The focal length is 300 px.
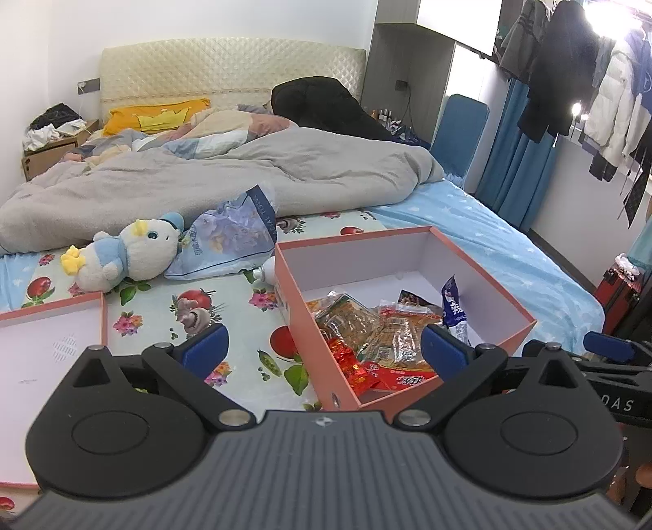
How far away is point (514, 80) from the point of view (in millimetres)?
1818

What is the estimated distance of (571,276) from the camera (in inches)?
70.20

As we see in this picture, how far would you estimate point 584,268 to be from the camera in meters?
1.728

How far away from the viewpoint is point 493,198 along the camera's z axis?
7.803 feet

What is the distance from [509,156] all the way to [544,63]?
1263 mm

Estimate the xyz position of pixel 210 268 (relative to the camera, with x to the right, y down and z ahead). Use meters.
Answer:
(-0.226, 0.026, 0.569)

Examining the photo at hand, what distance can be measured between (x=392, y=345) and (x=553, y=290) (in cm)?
58.7

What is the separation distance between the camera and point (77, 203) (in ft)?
1.851

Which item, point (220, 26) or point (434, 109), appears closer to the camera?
point (220, 26)

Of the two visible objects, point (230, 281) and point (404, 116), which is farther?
point (404, 116)

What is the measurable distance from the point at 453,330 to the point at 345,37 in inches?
84.41

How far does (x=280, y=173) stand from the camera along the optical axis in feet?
2.940

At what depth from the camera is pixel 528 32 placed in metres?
1.018

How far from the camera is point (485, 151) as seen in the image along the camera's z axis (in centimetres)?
226.4

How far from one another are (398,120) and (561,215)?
1532 millimetres

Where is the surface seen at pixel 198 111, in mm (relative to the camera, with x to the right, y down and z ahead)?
(-738, -836, 1521)

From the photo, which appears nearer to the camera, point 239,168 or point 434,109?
point 239,168

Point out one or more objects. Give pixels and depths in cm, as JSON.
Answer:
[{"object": "plush duck", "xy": [131, 253], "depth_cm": 47.8}, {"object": "bluish plastic bag", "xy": [228, 237], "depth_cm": 58.6}, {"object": "grey duvet", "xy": [204, 179], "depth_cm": 75.5}, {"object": "open orange box", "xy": [294, 294], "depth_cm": 42.7}, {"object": "blue-and-white packet", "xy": [452, 306], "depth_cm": 46.9}, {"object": "small white bottle", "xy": [265, 275], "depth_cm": 55.3}]
